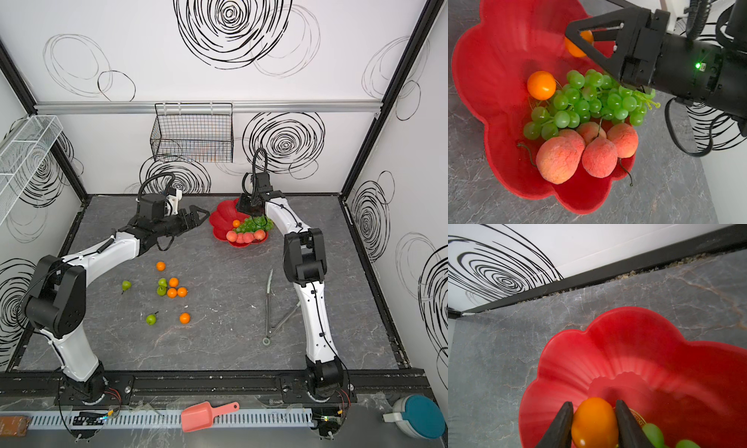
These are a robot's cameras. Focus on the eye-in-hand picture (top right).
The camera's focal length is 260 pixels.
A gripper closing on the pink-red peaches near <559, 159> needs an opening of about 4.1 centimetres.
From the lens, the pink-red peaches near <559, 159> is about 24.9 centimetres away.
